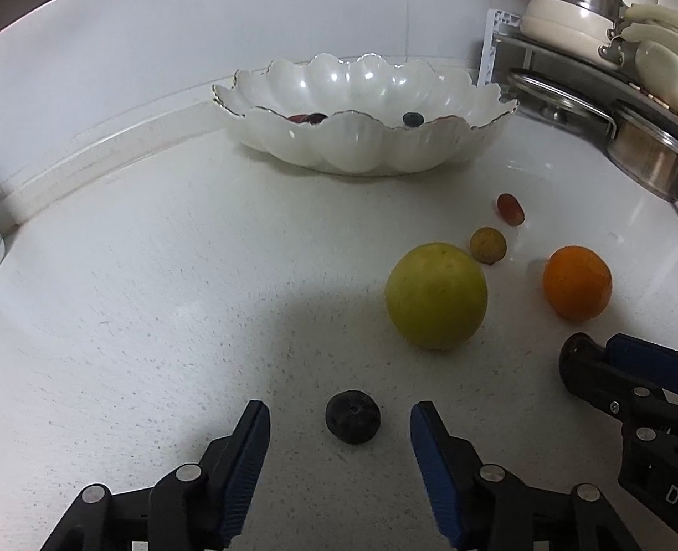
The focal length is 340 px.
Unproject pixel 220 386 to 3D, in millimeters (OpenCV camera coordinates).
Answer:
(-56, 51, 147)

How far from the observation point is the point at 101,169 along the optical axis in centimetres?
32.6

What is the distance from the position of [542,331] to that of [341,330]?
11.3 cm

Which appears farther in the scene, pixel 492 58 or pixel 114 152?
pixel 492 58

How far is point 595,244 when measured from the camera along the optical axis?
0.22m

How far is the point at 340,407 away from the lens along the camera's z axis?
0.13 m

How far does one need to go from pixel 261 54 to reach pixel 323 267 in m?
0.33

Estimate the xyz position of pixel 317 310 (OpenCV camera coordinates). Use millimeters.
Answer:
(-11, 18, 178)

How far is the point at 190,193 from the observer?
27.3 cm

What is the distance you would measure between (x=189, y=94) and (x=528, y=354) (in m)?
0.43

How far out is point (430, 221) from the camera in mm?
232

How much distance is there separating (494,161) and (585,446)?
27.9 centimetres

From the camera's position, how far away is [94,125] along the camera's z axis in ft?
0.98

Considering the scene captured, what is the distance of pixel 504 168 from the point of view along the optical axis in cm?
30.2

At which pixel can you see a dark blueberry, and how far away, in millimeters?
(352, 417), 124 millimeters

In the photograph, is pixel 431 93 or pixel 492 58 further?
pixel 492 58

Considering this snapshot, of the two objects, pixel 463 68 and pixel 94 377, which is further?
pixel 463 68

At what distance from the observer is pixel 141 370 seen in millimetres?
152
